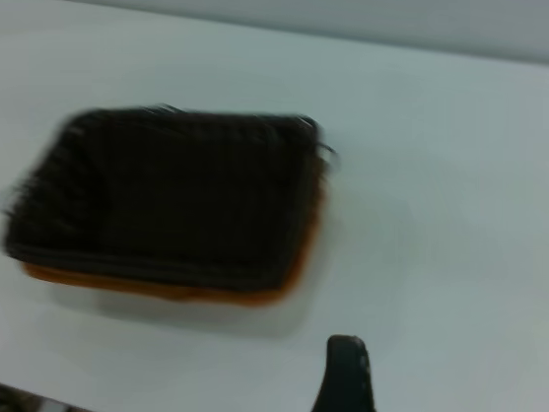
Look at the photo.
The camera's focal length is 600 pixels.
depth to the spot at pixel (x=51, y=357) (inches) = 25.8
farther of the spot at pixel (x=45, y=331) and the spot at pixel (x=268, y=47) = spot at pixel (x=268, y=47)
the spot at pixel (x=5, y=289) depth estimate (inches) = 27.8
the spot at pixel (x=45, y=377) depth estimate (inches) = 25.4
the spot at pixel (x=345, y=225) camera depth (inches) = 27.4
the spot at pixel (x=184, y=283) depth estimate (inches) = 22.7
